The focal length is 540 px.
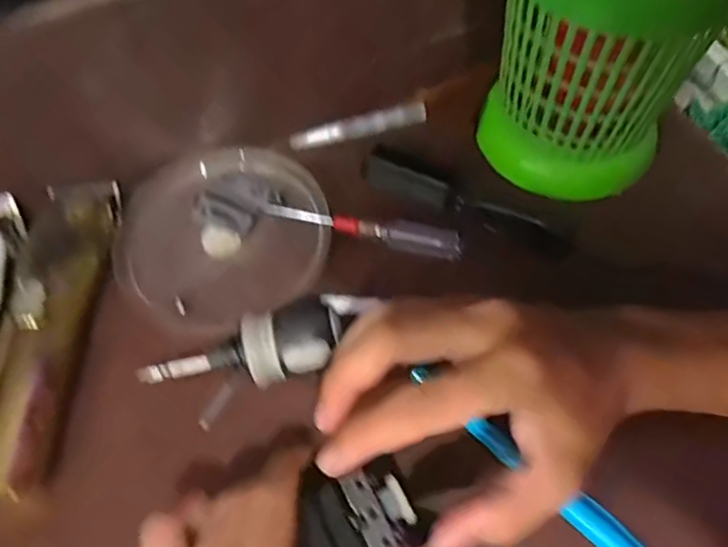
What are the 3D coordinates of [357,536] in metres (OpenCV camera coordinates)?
(-0.003, 0.107, 0.218)

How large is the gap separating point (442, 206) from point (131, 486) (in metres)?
0.24

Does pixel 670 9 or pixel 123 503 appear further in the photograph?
pixel 123 503

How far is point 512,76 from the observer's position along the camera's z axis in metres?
0.32

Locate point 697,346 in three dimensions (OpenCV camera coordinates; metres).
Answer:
(0.150, 0.033, 0.242)

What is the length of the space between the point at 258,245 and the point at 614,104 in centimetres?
22.1

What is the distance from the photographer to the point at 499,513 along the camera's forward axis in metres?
0.21

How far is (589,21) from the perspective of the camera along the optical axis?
9.67 inches

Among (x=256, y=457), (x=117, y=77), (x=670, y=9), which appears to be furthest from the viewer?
(x=117, y=77)

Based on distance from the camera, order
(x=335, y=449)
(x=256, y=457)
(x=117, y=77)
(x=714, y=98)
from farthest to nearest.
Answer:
1. (x=714, y=98)
2. (x=117, y=77)
3. (x=256, y=457)
4. (x=335, y=449)

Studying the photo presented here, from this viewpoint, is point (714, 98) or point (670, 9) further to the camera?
point (714, 98)

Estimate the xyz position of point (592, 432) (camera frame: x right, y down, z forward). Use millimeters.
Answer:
(92, 64, 218)

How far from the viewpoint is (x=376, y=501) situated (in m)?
0.23

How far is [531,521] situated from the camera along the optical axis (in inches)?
8.20

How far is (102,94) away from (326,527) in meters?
0.26

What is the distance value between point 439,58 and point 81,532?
363mm

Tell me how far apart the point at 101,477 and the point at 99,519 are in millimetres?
20

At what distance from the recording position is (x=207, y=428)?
0.29m

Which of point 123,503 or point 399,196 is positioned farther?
point 399,196

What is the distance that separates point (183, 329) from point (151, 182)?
0.11 m

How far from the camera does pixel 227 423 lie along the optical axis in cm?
28.9

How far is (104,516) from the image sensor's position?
0.28m

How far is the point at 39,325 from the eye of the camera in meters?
0.29
